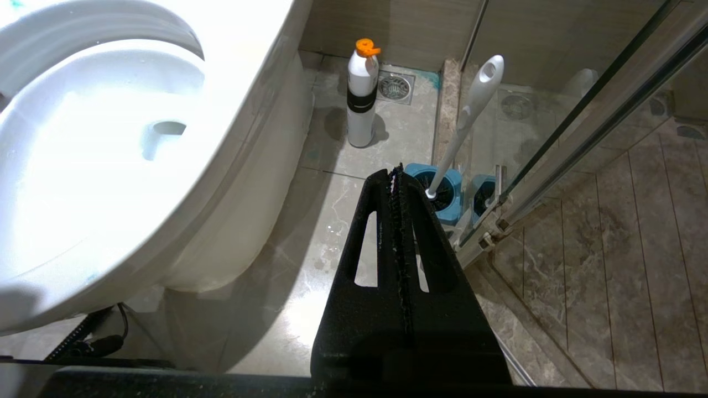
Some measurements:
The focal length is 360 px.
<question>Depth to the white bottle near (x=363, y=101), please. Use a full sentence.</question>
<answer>From the lens, the white bottle near (x=363, y=101) is about 68.1 cm away.</answer>
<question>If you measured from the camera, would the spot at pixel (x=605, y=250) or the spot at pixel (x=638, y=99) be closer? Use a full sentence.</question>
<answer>The nearer to the camera, of the spot at pixel (x=605, y=250) and the spot at pixel (x=638, y=99), is the spot at pixel (x=638, y=99).</answer>
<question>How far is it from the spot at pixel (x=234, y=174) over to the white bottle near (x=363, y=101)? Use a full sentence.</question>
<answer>The real-world distance between the spot at pixel (x=234, y=174) and the white bottle near (x=363, y=101) is approximately 33.4 cm.</answer>
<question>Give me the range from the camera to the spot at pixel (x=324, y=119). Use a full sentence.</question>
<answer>Relative to the camera, the spot at pixel (x=324, y=119) sits at a depth of 84.7 cm.</answer>
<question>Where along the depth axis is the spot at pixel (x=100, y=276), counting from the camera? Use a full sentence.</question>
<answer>The estimated depth of the spot at pixel (x=100, y=276) from the camera is 30.0 cm.</answer>
